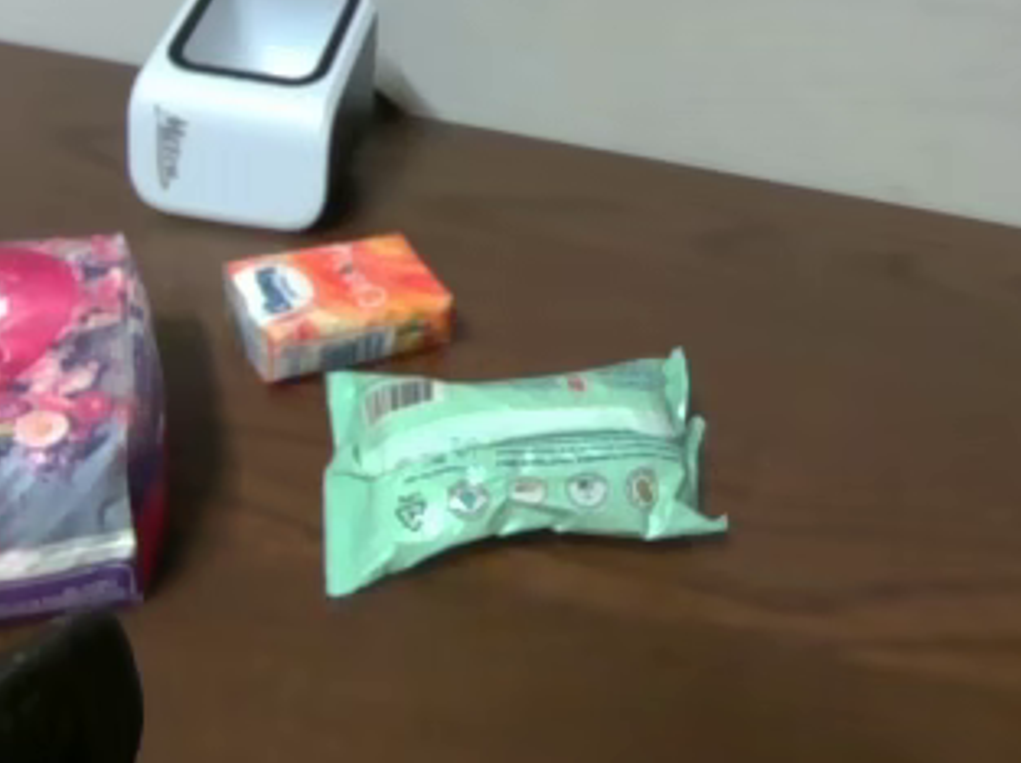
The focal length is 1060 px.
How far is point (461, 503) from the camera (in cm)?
31.5
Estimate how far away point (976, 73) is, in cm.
57.4
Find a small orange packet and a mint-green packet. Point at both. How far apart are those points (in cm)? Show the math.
Small orange packet: pixel (344, 304), depth ~ 39.1 cm
Mint-green packet: pixel (474, 461), depth ~ 32.0 cm
Gap in the image plane ~ 7.7 cm
Depth gap = 39.1 - 32.0 = 7.1 cm
Straight-line distance = sqrt(gap in the image plane**2 + depth gap**2) = sqrt(7.7**2 + 7.1**2) = 10.5 cm
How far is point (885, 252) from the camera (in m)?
0.56
